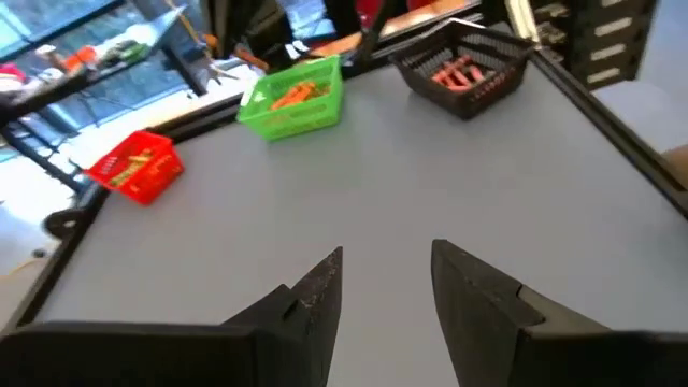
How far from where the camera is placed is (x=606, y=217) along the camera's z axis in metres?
0.287

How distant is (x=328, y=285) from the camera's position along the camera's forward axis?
7.9 cm

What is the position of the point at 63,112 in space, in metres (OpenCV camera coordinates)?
(-2.686, -0.801, 3.262)

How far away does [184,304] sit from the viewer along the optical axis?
1.268ft

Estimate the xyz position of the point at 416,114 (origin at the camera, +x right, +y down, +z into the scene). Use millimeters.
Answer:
(93, -110, 465)

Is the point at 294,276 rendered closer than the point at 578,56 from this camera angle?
Yes

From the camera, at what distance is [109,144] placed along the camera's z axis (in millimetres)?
2986

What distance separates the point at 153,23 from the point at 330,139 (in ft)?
7.573

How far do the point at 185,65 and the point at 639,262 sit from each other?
239.2 cm

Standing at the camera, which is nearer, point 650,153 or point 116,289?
point 650,153

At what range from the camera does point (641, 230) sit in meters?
0.270

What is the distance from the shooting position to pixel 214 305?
0.371m

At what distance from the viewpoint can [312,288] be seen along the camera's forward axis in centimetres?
7.4

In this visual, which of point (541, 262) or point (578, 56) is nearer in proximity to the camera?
point (541, 262)

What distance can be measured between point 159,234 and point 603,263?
1.694 feet

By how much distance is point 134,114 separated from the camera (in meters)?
3.244

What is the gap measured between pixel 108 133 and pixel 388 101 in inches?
137.27

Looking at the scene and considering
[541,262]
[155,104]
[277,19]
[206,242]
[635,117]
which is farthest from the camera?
[155,104]

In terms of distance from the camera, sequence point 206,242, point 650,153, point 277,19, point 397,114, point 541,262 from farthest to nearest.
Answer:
1. point 277,19
2. point 397,114
3. point 206,242
4. point 650,153
5. point 541,262

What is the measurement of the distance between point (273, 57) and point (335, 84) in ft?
0.433

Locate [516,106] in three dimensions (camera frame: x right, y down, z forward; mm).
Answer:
(201, -106, 409)

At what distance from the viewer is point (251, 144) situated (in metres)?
0.564

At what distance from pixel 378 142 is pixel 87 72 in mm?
1969
